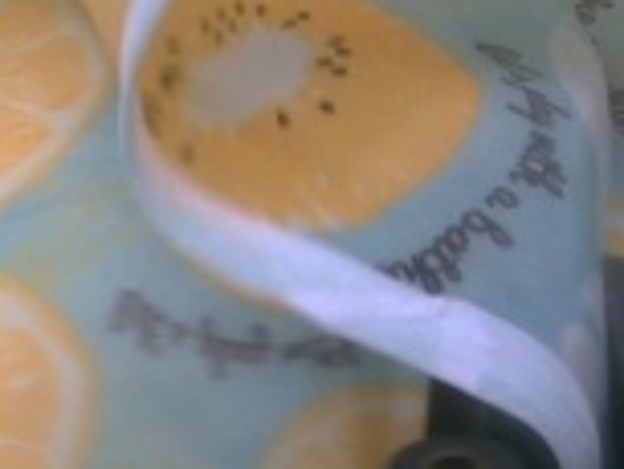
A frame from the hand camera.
Operator: Compute the depth of the white strap at <324, 287> in camera coordinates.
[a] 84 mm
[b] 168 mm
Robot: [a] 84 mm
Operator: Please tell me whether pixel <91, 393> or pixel <617, 299> is farther from the camera.
[a] pixel <617, 299>
[b] pixel <91, 393>
Robot: [b] pixel <91, 393>
Operator: Is pixel <373, 454> farther from the camera than pixel <55, 79>, or is it the other way around?
[a] pixel <55, 79>
[b] pixel <373, 454>
Robot: [a] pixel <55, 79>
Operator: From where this photo was taken, how far away is pixel <108, 316>?
[a] 120 mm
[b] 72 mm
[c] 335 mm
[d] 200 mm
Robot: [a] 120 mm
